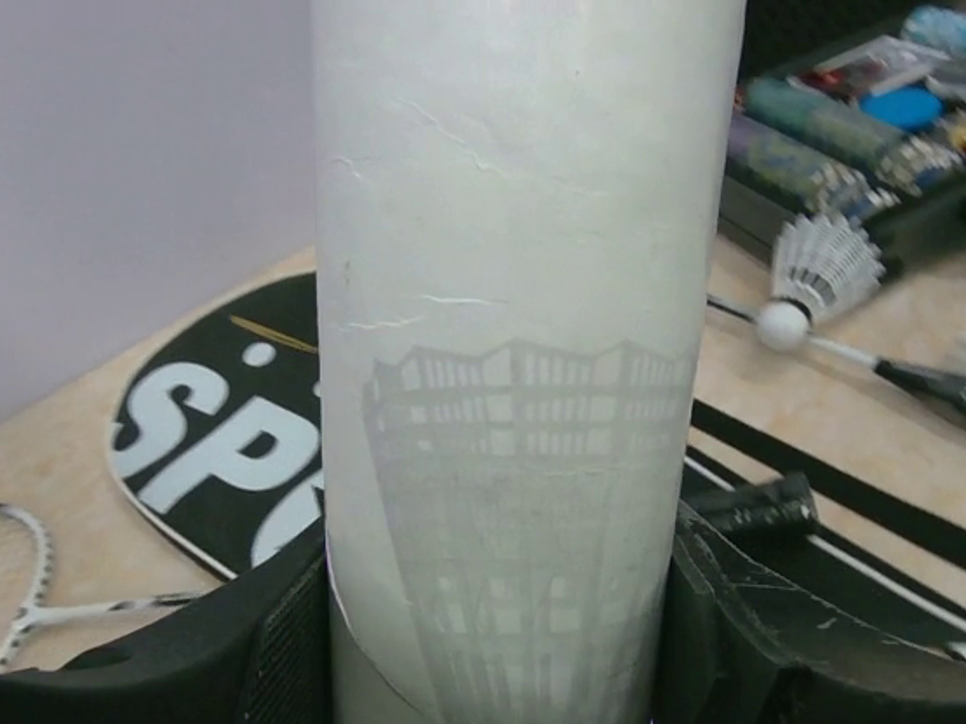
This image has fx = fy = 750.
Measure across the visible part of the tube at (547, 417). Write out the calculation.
True size ~ 4.6 cm
Opposite edges: (322, 417), (688, 417)
Size in pixels = 688 - 322 = 366 px
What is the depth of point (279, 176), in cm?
63.6
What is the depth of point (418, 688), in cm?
9.5
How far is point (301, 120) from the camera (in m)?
0.625
